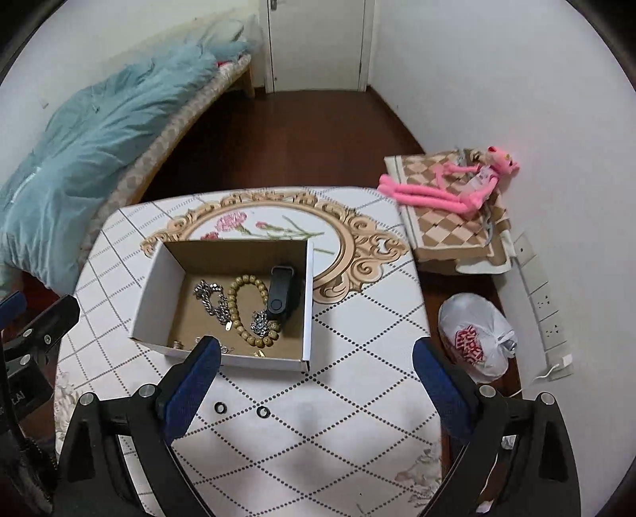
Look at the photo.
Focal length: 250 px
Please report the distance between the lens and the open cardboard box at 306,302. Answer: Close to 206 mm.
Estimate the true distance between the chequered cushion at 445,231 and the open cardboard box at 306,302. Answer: My estimate is 592 mm.
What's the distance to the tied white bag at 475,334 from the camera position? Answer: The tied white bag at 475,334 sits about 521 mm away.
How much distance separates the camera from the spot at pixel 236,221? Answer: I'd say 349 mm.
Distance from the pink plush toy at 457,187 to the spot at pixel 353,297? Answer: 712 mm or so.
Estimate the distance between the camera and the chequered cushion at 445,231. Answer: Around 634 mm.
